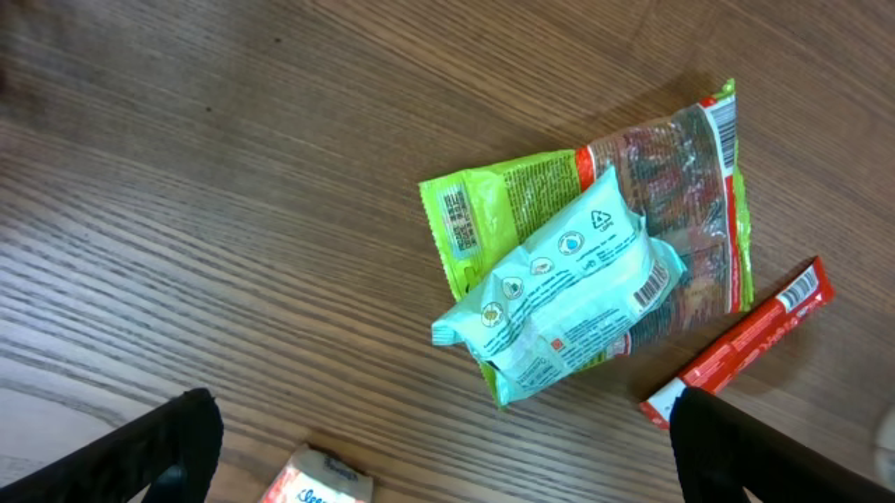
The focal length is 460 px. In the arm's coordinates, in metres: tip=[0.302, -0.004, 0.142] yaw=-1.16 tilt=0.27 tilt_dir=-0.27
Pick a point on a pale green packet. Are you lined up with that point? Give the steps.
Pale green packet: pixel (564, 295)
Spot straight below the gripper: (397, 243)
Gap right in the image ≈ 0.082 m
Gap up in the image ≈ -0.020 m
Image right, in the arm's axes = (cos(yaw), sin(yaw)) = (cos(-1.16), sin(-1.16)) = (0.399, -0.917)
Image up, in the arm's axes = (-sin(yaw), cos(yaw)) = (0.917, 0.399)
Move = gap right × image right + gap up × image up = 0.082 × (0.399, -0.917) + (-0.020) × (0.917, 0.399) = (0.014, -0.083) m
New position = tip + move = (0.302, -0.004) + (0.014, -0.083) = (0.316, -0.087) m
Length of the move = √(0.014² + (-0.083)²) = 0.084 m
Lined up (within 0.02 m)? 0.084 ≥ 0.02, so no
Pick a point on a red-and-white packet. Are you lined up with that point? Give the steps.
Red-and-white packet: pixel (734, 350)
Spot straight below the gripper: (397, 243)
Gap right in the image ≈ 0.213 m
Gap up in the image ≈ -0.073 m
Image right, in the arm's axes = (cos(yaw), sin(yaw)) = (cos(-1.16), sin(-1.16)) = (0.399, -0.917)
Image up, in the arm's axes = (-sin(yaw), cos(yaw)) = (0.917, 0.399)
Move = gap right × image right + gap up × image up = 0.213 × (0.399, -0.917) + (-0.073) × (0.917, 0.399) = (0.018, -0.224) m
New position = tip + move = (0.302, -0.004) + (0.018, -0.224) = (0.320, -0.228) m
Length of the move = √(0.018² + (-0.224)²) = 0.225 m
Lined up (within 0.02 m)? 0.225 ≥ 0.02, so no
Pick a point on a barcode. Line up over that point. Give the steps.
Barcode: pixel (803, 287)
Spot straight below the gripper: (397, 243)
Gap right in the image ≈ 0.263 m
Gap up in the image ≈ -0.035 m
Image right, in the arm's axes = (cos(yaw), sin(yaw)) = (cos(-1.16), sin(-1.16)) = (0.399, -0.917)
Image up, in the arm's axes = (-sin(yaw), cos(yaw)) = (0.917, 0.399)
Move = gap right × image right + gap up × image up = 0.263 × (0.399, -0.917) + (-0.035) × (0.917, 0.399) = (0.073, -0.255) m
New position = tip + move = (0.302, -0.004) + (0.073, -0.255) = (0.375, -0.259) m
Length of the move = √(0.073² + (-0.255)²) = 0.265 m
Lined up to begin with (within 0.02 m)? 0.265 ≥ 0.02, so no
